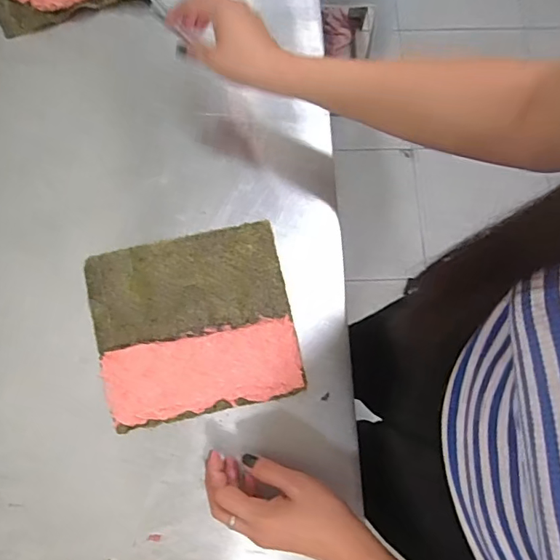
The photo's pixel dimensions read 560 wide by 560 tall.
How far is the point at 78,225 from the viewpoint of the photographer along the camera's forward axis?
496mm

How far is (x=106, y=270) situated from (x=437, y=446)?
34.9 centimetres

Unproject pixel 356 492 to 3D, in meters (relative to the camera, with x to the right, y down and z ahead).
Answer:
(0.072, 0.209, 0.470)

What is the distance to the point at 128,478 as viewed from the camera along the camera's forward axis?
44.6 cm

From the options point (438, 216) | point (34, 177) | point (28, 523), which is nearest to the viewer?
point (28, 523)

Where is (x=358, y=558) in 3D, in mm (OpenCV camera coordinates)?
(59, 215, 367)

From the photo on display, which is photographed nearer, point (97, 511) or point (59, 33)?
point (97, 511)

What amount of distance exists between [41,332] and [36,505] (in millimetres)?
165

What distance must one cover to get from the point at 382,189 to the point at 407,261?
0.218m

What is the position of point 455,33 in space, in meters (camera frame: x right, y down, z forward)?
(0.528, -0.750, 1.553)

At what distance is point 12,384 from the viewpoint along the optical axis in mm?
450

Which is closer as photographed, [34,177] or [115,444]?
[115,444]

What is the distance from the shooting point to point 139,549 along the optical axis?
0.424 meters

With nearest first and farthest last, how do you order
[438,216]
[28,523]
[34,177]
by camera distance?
1. [28,523]
2. [34,177]
3. [438,216]

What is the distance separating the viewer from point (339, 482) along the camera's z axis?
47.1cm

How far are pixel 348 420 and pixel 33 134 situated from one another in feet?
1.498

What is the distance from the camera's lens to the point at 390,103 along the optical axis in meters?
0.418

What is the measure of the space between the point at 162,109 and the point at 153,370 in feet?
0.955

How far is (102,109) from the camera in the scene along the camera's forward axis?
0.530 m

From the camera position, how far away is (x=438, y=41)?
5.081ft

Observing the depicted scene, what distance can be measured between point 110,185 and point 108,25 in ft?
0.639

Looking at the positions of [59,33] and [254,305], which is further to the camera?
[59,33]

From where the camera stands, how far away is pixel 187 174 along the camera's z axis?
20.61 inches
